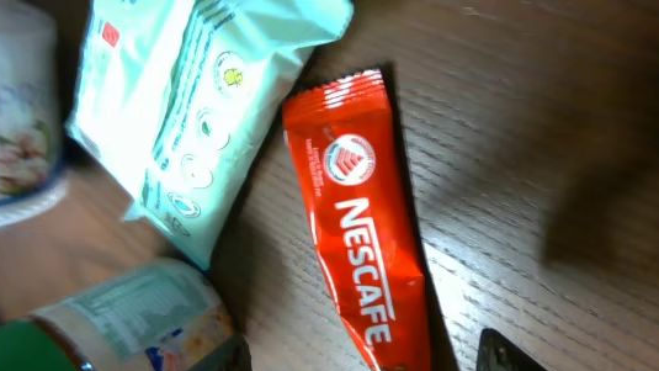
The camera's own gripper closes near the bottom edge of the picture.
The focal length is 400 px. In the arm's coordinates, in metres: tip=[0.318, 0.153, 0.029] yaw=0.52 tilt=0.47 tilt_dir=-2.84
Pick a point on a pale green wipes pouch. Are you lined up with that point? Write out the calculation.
Pale green wipes pouch: at (201, 111)
Spot straight below the gripper: (402, 307)
Error right in the image ≈ -0.056 m
Error up in the image ≈ 0.056 m
Image right, in the arm's axes = (cos(yaw), sin(yaw)) = (cos(0.52), sin(0.52)) = (0.868, 0.497)
Image up, in the arm's axes = (-sin(yaw), cos(yaw)) = (-0.497, 0.868)
Move = error right × image right + error up × image up = -0.056 × (0.868, 0.497) + 0.056 × (-0.497, 0.868) = (-0.076, 0.021) m
New position = tip + move = (0.318, 0.153) + (-0.076, 0.021) = (0.242, 0.174) m
Distance to move = √((-0.076)² + 0.021²) = 0.079 m
Lined up (within 0.02 m)? 0.079 ≥ 0.02, so no
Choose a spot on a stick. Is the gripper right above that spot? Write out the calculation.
Stick: at (361, 258)
Spot straight below the gripper: (402, 307)
Error right in the image ≈ -0.013 m
Error up in the image ≈ 0.014 m
Image right, in the arm's axes = (cos(yaw), sin(yaw)) = (cos(0.52), sin(0.52)) = (0.868, 0.497)
Image up, in the arm's axes = (-sin(yaw), cos(yaw)) = (-0.497, 0.868)
Move = error right × image right + error up × image up = -0.013 × (0.868, 0.497) + 0.014 × (-0.497, 0.868) = (-0.018, 0.006) m
New position = tip + move = (0.318, 0.153) + (-0.018, 0.006) = (0.300, 0.159) m
Distance to move = √((-0.018)² + 0.006²) = 0.019 m
Lined up (within 0.02 m)? 0.019 < 0.02, so yes
